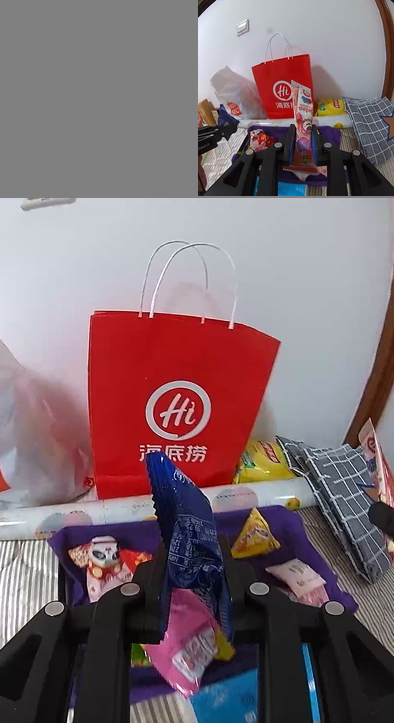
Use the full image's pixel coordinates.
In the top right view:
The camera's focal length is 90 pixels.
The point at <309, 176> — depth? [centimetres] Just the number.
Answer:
19.0
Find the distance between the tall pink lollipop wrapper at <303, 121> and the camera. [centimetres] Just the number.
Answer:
10.8
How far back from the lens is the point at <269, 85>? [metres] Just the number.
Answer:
0.358
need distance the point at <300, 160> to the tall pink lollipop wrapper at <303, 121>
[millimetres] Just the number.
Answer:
45
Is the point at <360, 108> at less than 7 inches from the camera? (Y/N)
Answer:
N.
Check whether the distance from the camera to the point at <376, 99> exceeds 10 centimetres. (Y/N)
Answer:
Y.
